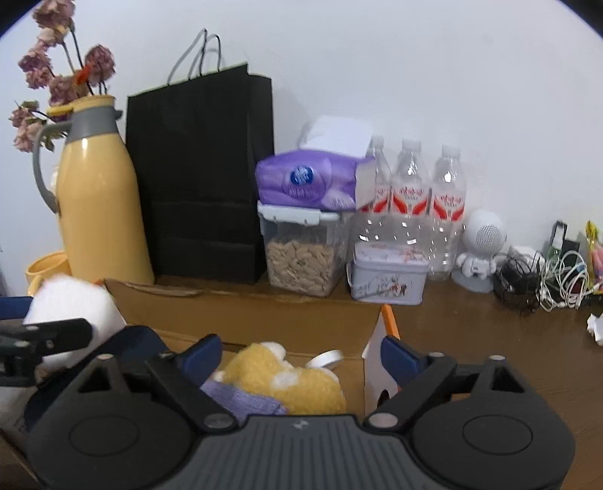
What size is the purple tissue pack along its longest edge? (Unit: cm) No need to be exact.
16 cm

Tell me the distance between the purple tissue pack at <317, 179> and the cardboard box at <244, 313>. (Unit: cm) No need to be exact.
18 cm

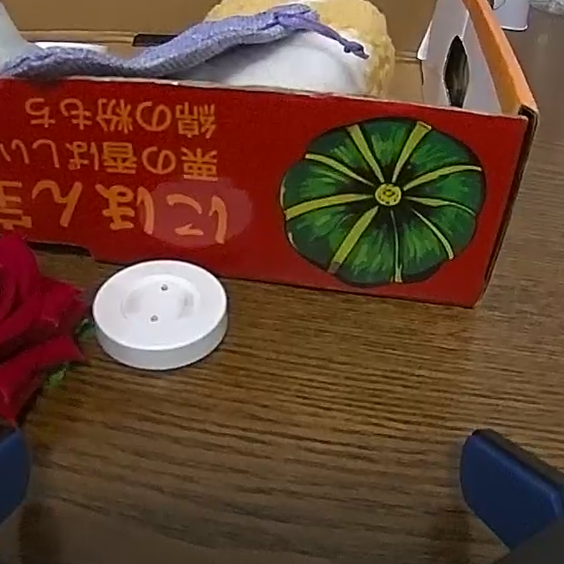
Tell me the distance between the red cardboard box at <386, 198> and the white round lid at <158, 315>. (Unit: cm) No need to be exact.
8 cm

